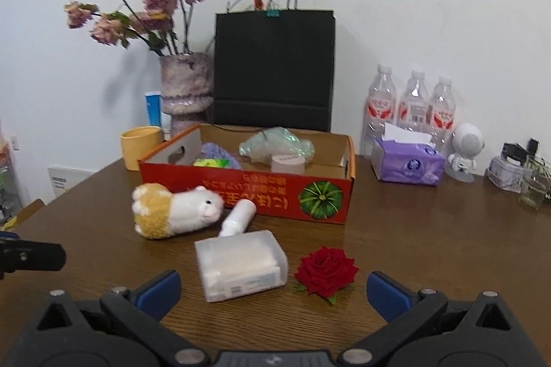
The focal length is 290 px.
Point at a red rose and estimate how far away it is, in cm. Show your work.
Location: (326, 270)
Opposite edges: (306, 291), (345, 252)
Apparent size = √((345 - 306)² + (291 - 252)²) = 55 px
Actual size ≈ 5.7 cm
Depth = focal length × actual size / apparent size = 290 × 5.7 / 55 = 30.1 cm
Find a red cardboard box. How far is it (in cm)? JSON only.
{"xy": [249, 194], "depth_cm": 40.0}
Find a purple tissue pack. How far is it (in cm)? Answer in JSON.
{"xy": [409, 161], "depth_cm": 50.0}
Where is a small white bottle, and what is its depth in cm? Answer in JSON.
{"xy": [238, 220], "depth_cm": 35.7}
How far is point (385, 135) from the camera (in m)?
0.540
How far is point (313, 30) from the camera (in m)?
0.467
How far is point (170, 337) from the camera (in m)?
0.062
